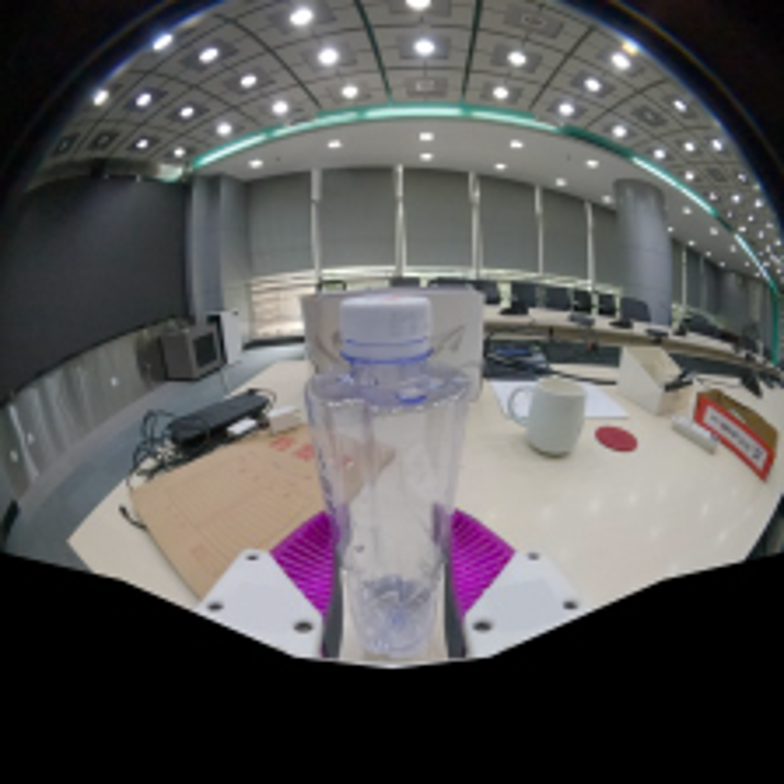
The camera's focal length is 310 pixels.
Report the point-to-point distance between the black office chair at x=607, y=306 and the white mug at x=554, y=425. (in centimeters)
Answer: 655.5
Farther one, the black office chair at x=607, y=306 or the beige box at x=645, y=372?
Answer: black office chair
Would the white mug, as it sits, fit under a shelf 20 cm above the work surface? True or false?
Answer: True.
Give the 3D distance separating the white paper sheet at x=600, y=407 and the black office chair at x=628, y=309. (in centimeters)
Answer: 355.1
